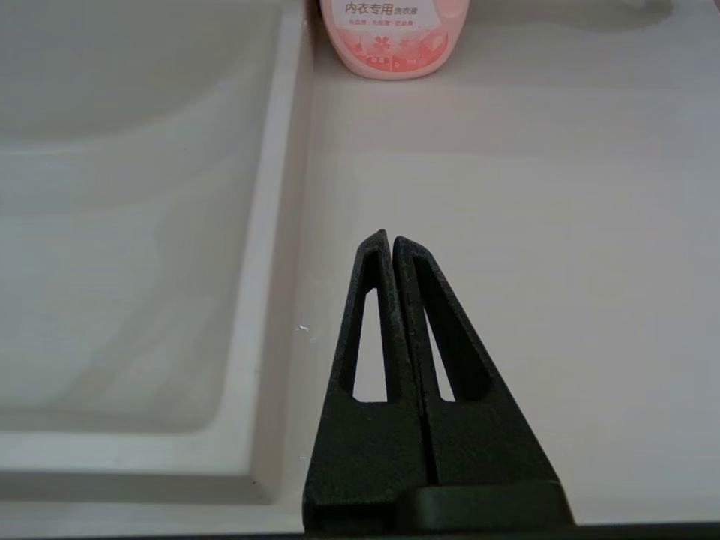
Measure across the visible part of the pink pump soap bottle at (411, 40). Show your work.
True span ~ 9.5 cm
Opposite edges: (331, 40), (457, 40)
Span in pixels = 457 - 331 = 126 px
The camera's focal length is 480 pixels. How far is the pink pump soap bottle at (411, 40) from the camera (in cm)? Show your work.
Distance = focal length * true span / span in pixels = 480 * 9.5 / 126 = 36.2 cm
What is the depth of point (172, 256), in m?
0.341
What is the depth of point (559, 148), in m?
0.350
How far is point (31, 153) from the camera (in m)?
0.425
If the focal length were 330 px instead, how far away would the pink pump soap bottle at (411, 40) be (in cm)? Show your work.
Distance = focal length * true span / span in pixels = 330 * 9.5 / 126 = 24.9 cm
